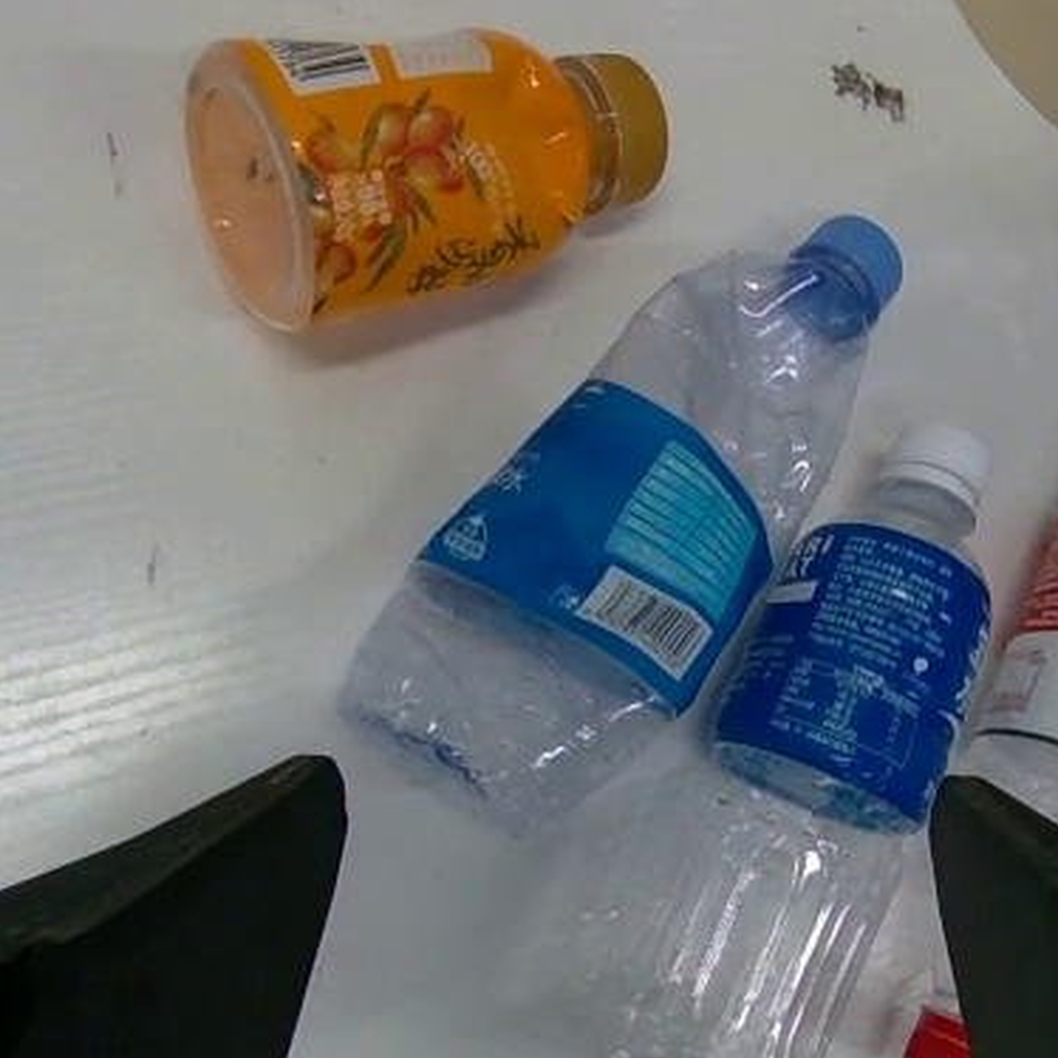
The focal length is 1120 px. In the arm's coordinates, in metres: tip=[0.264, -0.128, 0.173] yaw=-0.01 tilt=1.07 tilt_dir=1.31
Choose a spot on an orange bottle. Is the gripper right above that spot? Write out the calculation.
Orange bottle: pixel (371, 173)
Where the gripper would land: (407, 797)
Gap right in the picture ≈ -0.025 m
Gap up in the picture ≈ 0.132 m
Picture right, in the arm's axes = (cos(yaw), sin(yaw)) = (cos(-0.01), sin(-0.01)) = (1.000, -0.010)
Picture up, in the arm's axes = (-sin(yaw), cos(yaw)) = (0.010, 1.000)
Move = gap right × picture right + gap up × picture up = -0.025 × (1.000, -0.010) + 0.132 × (0.010, 1.000) = (-0.024, 0.132) m
Target = tip + move = (0.264, -0.128) + (-0.024, 0.132) = (0.240, 0.004) m
Distance to move = √((-0.024)² + 0.132²) = 0.134 m
Lined up (within 0.02 m)? 0.134 ≥ 0.02, so no
